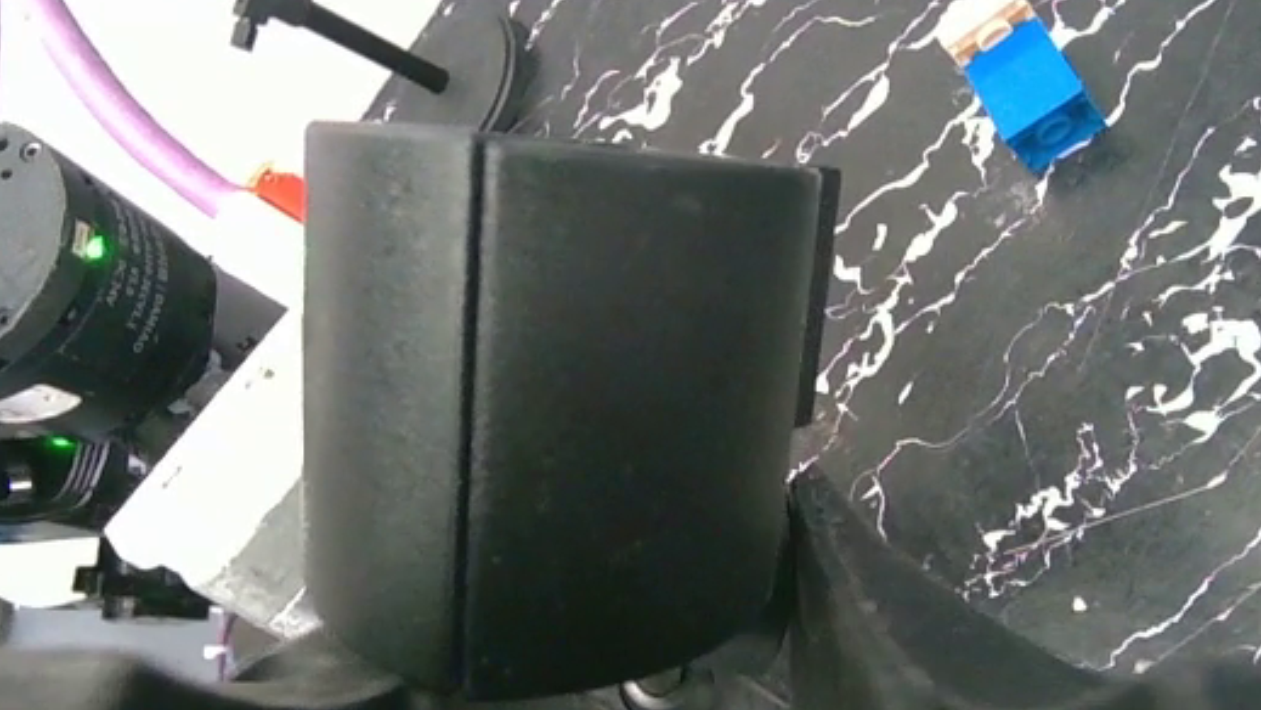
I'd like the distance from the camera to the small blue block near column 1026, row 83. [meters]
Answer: 0.34
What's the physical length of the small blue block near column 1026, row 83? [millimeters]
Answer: 49
